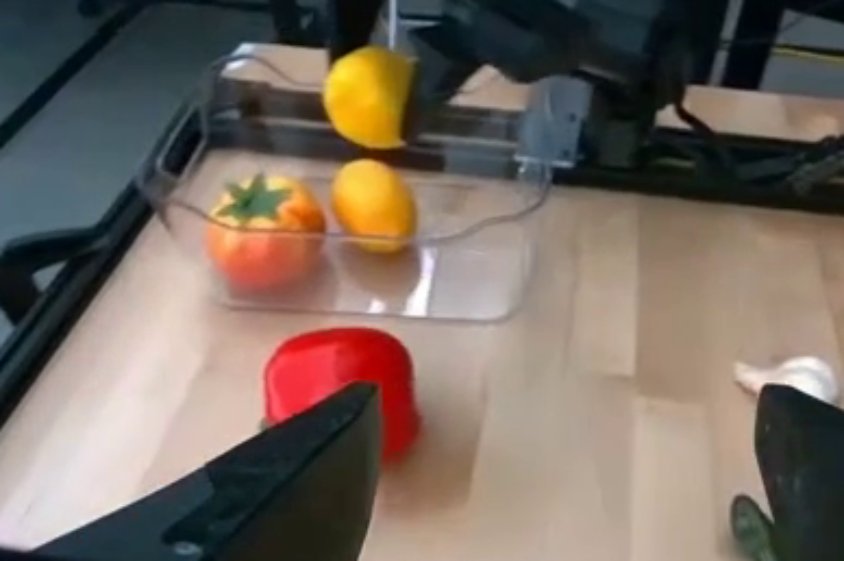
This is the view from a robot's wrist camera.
fingertip-to-orange at x=373, y=205 distance (centimeters) = 40.5
the orange-red tomato at x=264, y=231 separation from fingertips (centimeters) = 37.1
